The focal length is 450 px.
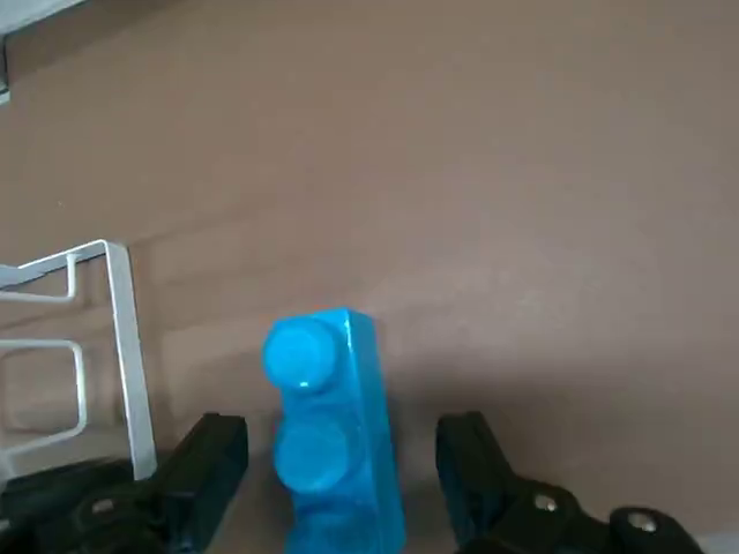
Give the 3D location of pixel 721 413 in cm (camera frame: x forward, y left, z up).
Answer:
(16.6, -13.0, -4.9)

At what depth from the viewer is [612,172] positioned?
18.9cm

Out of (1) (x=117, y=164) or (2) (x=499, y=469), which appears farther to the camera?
(1) (x=117, y=164)

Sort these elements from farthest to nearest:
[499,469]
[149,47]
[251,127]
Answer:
[149,47] → [251,127] → [499,469]

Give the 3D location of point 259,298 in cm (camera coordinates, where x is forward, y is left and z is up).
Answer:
(21.5, 5.5, -0.8)

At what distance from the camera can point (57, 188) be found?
25.4 cm

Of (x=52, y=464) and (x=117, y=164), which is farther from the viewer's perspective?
(x=117, y=164)

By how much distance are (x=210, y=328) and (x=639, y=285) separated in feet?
0.631

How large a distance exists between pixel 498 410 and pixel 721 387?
0.271ft

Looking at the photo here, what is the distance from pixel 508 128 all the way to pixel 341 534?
0.178m

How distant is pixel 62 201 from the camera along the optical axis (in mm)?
252

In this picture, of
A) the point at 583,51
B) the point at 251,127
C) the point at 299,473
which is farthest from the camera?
the point at 251,127

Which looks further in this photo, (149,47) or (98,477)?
(149,47)

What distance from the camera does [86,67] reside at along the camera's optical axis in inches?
10.44

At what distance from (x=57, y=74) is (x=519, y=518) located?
334mm

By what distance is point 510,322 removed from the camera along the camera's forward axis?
18.8cm

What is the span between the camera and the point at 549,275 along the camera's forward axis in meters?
0.188

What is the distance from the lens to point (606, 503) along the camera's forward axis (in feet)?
0.553

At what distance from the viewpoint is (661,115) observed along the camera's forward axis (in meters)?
0.189

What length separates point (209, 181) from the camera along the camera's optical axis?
0.763 feet

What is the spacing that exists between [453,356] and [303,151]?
12.4 centimetres

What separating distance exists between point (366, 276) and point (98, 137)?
0.181m

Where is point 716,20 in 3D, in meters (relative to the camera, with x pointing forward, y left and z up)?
(0.191, -0.147, 0.112)
